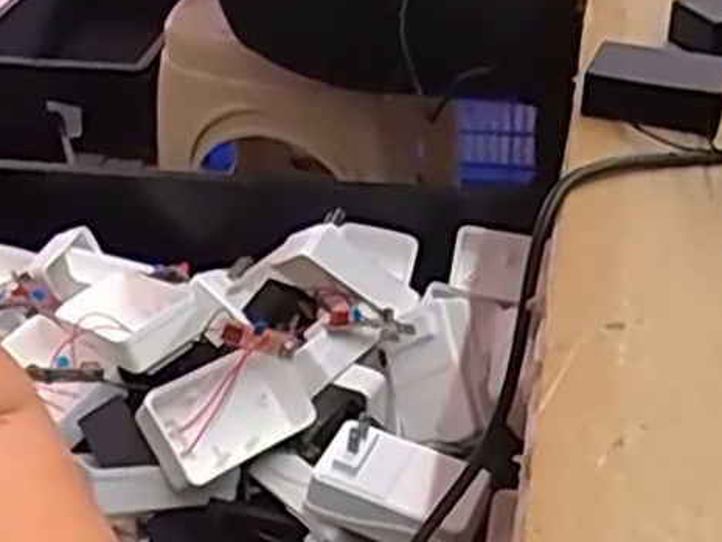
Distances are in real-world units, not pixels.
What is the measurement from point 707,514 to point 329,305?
0.462 meters

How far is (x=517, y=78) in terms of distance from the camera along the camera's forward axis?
903mm

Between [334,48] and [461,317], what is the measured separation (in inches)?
16.49

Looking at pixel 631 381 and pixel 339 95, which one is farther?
pixel 339 95

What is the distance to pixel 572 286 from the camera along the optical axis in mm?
328

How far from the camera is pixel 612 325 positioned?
1.030 feet

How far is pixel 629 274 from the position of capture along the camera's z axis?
334 mm

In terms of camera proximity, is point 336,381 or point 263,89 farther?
point 263,89

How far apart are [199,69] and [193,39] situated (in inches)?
1.24

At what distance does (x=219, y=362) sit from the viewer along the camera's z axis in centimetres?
62.4

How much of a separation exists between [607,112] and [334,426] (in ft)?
0.936

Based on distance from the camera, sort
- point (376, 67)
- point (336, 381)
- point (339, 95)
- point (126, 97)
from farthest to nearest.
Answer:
1. point (126, 97)
2. point (339, 95)
3. point (376, 67)
4. point (336, 381)

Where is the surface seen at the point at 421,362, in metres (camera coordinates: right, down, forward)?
(0.036, 0.055, 0.661)

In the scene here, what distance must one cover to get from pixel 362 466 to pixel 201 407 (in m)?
0.103

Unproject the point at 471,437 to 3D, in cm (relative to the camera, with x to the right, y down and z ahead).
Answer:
(6.4, 9.6, 63.9)

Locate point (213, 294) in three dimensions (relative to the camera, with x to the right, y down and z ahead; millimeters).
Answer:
(-94, 15, 708)

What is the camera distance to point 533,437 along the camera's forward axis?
0.282 m

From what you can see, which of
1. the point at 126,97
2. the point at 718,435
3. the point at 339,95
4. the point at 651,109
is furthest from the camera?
the point at 126,97

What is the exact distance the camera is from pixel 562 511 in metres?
0.260

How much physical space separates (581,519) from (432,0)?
2.383ft

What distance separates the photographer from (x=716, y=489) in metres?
0.263

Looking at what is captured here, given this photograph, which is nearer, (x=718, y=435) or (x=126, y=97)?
(x=718, y=435)

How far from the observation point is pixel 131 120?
6.031ft
